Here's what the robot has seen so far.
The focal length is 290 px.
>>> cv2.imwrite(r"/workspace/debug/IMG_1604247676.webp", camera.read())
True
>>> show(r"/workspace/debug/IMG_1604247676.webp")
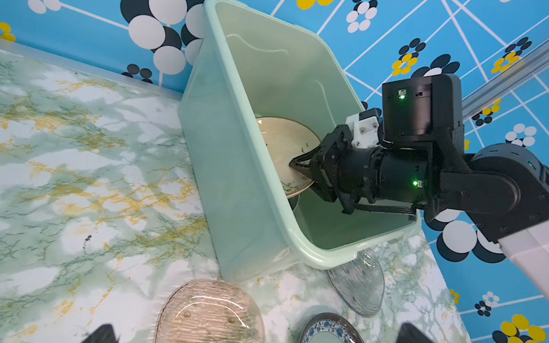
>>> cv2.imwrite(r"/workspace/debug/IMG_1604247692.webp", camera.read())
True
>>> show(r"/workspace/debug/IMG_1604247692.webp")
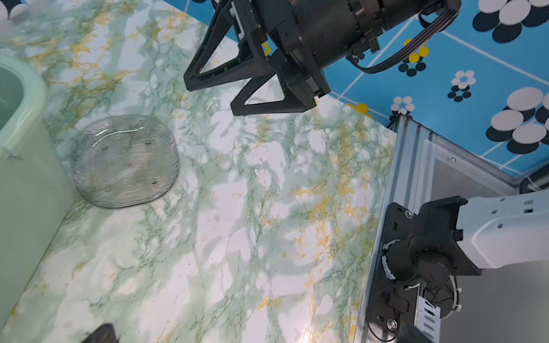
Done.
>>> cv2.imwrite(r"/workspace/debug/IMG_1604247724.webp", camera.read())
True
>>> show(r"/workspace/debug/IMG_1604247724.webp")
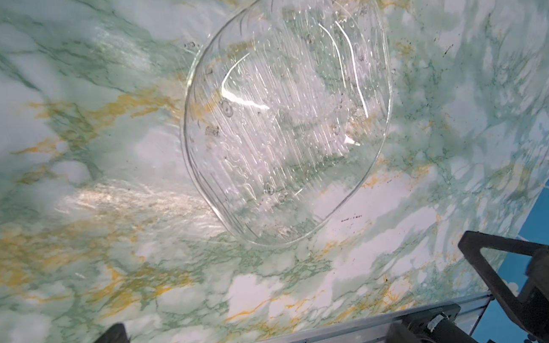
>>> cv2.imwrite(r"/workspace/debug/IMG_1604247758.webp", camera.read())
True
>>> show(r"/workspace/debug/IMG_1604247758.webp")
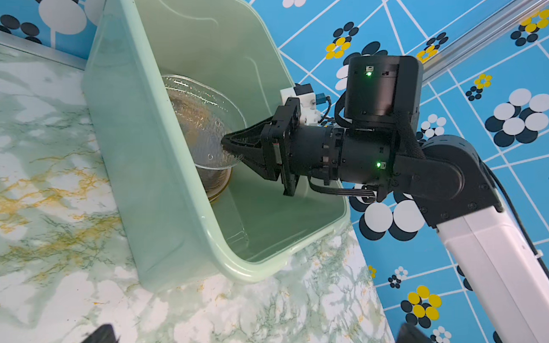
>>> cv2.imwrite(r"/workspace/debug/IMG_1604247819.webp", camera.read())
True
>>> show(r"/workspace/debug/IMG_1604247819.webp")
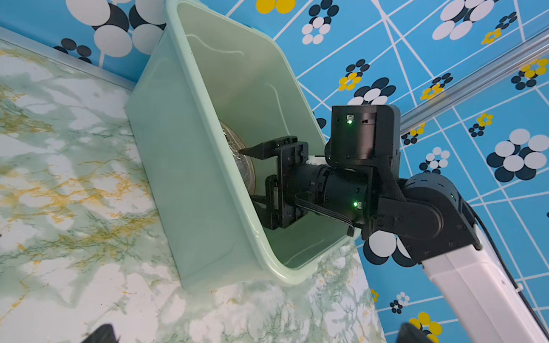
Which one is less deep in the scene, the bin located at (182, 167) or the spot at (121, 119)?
The bin located at (182, 167)

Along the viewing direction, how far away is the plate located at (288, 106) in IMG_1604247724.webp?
18.4 centimeters

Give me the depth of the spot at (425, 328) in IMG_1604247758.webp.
72.1 centimeters

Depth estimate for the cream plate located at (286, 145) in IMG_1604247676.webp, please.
48.0 centimeters

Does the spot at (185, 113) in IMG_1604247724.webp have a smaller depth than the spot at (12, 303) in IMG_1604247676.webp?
Yep

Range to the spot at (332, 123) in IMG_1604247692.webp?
57.8 centimeters

